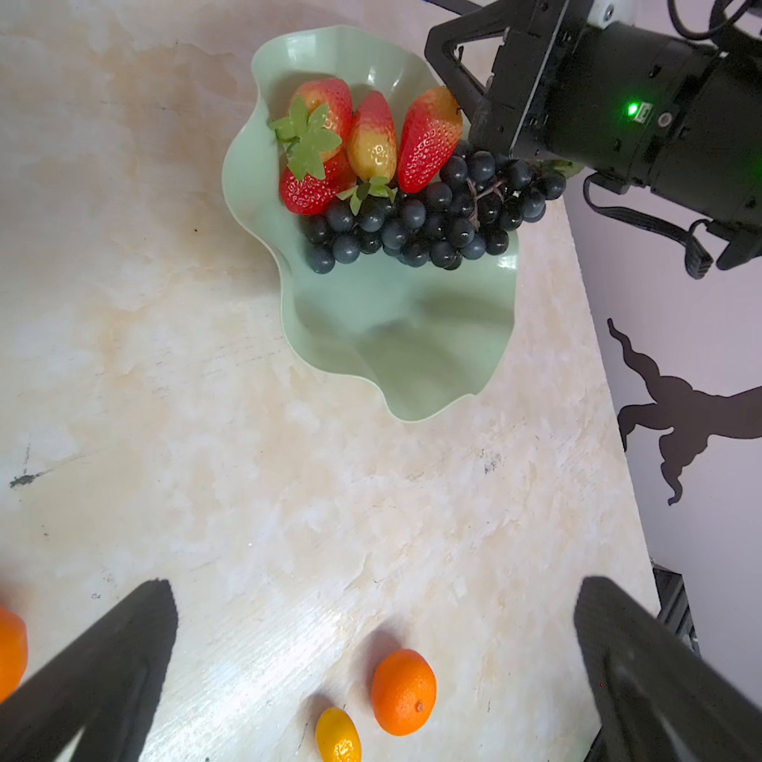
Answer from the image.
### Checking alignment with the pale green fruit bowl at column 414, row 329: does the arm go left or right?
right

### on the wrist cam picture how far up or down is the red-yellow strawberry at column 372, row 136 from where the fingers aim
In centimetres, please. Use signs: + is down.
-8.6

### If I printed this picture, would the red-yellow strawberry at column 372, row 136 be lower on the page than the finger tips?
no

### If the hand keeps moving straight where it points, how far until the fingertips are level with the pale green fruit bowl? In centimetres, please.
23.9

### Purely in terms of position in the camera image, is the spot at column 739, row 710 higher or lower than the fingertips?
lower

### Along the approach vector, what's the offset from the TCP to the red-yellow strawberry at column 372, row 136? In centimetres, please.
21.9

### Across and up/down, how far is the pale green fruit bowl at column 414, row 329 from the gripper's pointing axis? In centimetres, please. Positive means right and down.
[3.6, 3.7]

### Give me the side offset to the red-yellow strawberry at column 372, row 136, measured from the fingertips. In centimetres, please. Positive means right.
0.3

